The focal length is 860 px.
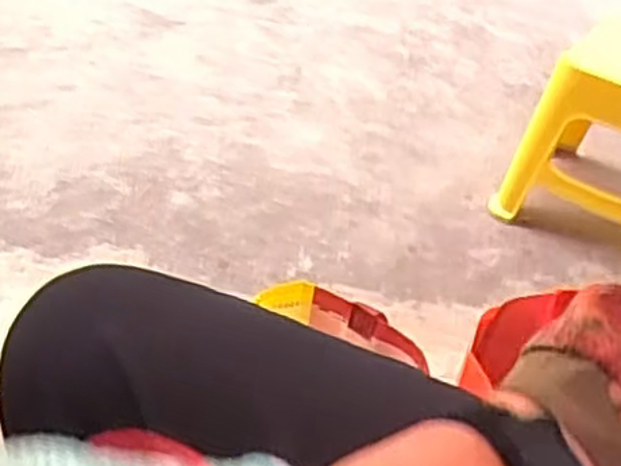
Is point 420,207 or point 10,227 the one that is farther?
point 420,207

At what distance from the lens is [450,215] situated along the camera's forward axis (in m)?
1.396

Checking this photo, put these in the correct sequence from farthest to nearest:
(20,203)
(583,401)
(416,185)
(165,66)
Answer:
(165,66) → (416,185) → (20,203) → (583,401)

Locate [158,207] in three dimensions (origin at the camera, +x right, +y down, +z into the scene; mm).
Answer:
(-243, -41, 1350)

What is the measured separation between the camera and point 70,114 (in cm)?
150.9

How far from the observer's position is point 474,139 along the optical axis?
158.5cm

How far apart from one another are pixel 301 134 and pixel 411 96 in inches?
9.72

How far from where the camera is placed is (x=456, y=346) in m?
1.185

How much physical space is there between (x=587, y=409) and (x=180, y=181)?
116.8cm

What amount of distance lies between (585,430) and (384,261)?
3.367 ft

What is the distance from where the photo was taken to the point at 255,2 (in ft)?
6.197

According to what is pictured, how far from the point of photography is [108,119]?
4.954 ft

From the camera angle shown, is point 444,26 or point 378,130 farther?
point 444,26

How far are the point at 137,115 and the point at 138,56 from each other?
0.222 meters

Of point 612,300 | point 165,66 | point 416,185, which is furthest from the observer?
point 165,66

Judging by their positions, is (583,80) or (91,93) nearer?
(583,80)

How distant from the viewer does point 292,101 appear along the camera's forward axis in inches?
63.17

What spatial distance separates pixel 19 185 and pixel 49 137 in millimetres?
145

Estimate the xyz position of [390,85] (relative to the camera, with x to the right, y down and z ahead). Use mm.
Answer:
(153, -286, 1671)

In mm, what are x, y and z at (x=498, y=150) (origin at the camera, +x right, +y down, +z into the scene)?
(335, -149, 1573)

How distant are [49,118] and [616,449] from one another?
1.360 metres

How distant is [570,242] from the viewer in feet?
4.506

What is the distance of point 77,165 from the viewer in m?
1.406
